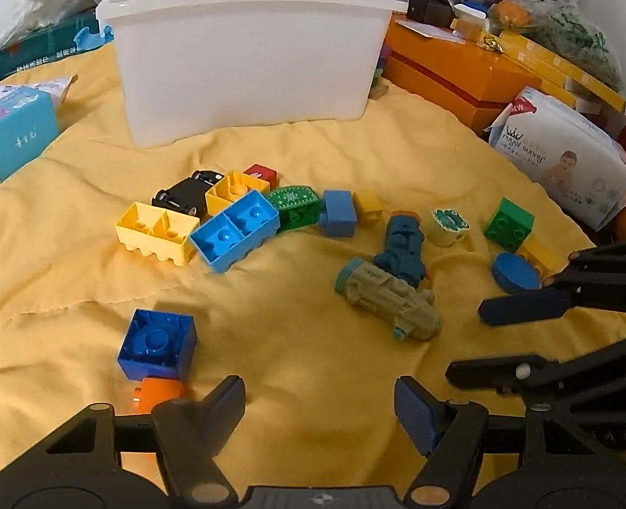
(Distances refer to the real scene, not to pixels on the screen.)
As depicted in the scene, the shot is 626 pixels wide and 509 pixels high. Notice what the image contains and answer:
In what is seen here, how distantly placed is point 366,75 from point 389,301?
247 mm

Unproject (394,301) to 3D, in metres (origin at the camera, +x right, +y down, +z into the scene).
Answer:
(0.042, 0.024, 0.190)

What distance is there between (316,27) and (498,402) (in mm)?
305

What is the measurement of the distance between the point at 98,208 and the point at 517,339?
0.287 meters

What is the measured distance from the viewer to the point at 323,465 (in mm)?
138

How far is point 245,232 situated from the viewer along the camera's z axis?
208 millimetres

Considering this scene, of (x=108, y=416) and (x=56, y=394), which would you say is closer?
(x=108, y=416)

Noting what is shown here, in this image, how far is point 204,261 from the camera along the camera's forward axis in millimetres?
210

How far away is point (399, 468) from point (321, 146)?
25.9cm

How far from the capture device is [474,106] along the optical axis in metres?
0.376

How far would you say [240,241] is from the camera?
19.9 centimetres

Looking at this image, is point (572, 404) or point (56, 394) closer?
point (572, 404)

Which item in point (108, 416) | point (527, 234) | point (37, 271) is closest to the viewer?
point (108, 416)

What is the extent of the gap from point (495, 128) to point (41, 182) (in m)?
0.428

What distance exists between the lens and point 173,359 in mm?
154

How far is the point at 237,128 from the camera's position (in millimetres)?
318

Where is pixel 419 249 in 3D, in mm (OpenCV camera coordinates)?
(66, -4, 226)

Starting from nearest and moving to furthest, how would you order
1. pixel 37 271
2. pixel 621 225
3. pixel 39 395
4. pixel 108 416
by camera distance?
pixel 108 416, pixel 39 395, pixel 37 271, pixel 621 225

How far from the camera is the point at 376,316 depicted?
19.8 cm

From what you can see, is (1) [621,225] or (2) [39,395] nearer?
(2) [39,395]

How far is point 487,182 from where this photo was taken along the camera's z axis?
0.309 metres

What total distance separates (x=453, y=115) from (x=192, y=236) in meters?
0.331

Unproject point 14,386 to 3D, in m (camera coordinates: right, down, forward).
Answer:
(-0.150, 0.060, 0.132)
